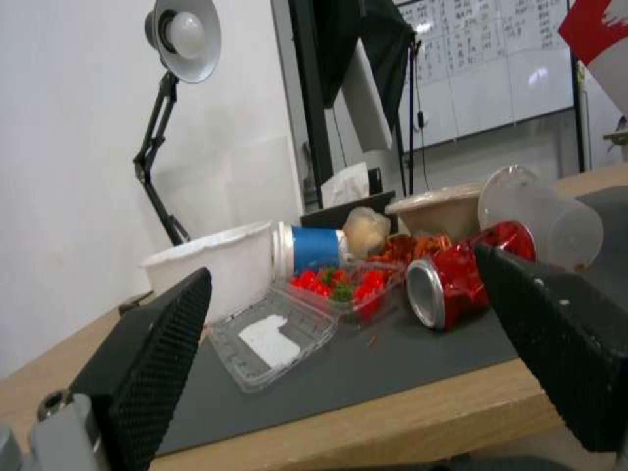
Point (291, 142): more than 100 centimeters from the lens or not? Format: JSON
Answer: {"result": false}
